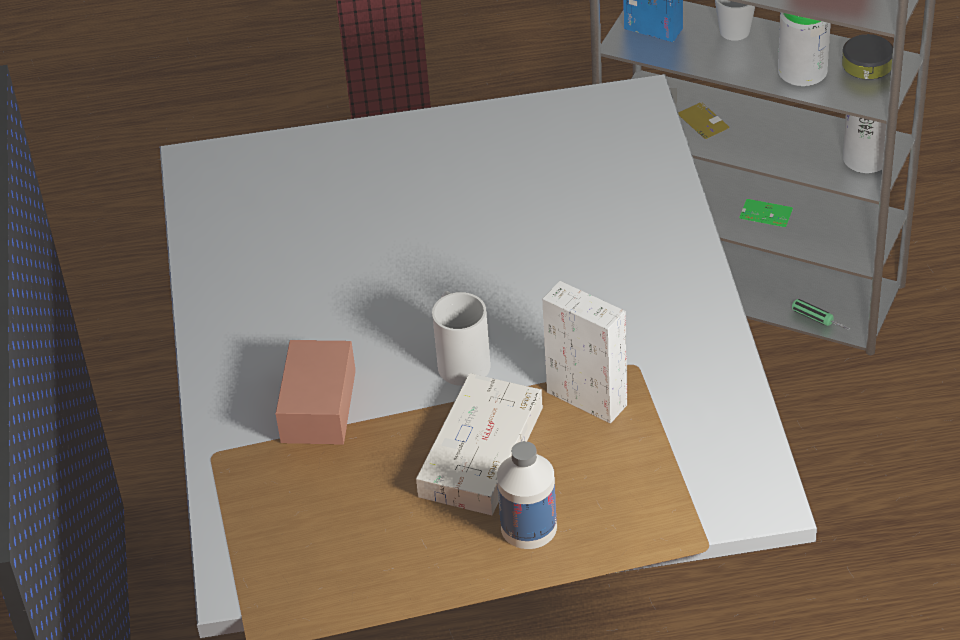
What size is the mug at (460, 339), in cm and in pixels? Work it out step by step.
Real size ~ 11.5 cm
Opposite edges: (457, 293), (464, 381)
Size in the image = sqrt((464 - 457)**2 + (381 - 293)**2) = 88 px
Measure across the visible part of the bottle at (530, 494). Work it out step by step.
Real size ~ 6.8 cm
Opposite edges: (498, 496), (554, 493)
Size in the image = sqrt((554 - 498)**2 + (496 - 493)**2) = 56 px
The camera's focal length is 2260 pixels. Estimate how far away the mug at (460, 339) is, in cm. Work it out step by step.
Distance from the camera = focal length * real size / size in the image = 2260 * 11.5 / 88 = 295.3 cm
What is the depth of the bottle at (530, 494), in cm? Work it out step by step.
Distance from the camera = focal length * real size / size in the image = 2260 * 6.8 / 56 = 274.4 cm
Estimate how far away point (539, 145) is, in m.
3.294
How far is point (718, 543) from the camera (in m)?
2.759
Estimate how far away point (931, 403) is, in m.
3.960
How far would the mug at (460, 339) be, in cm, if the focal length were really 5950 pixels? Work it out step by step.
Distance from the camera = focal length * real size / size in the image = 5950 * 11.5 / 88 = 777.6 cm
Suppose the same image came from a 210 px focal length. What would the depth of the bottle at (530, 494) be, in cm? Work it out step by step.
Distance from the camera = focal length * real size / size in the image = 210 * 6.8 / 56 = 25.5 cm
